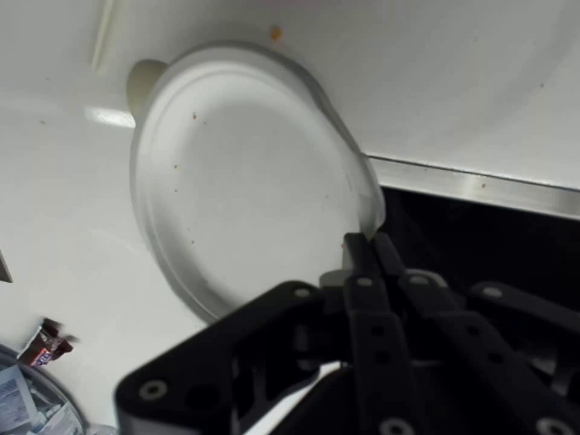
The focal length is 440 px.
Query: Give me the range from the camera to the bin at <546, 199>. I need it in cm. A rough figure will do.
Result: approx. 25cm
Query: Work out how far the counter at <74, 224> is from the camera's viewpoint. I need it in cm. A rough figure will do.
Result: approx. 35cm
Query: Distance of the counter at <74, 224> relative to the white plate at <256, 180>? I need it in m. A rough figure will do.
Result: approx. 0.21m
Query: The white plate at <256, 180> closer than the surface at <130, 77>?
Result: yes
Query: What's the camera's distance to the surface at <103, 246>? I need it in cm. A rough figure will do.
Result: approx. 36cm
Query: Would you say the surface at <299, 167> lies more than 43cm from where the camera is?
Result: no
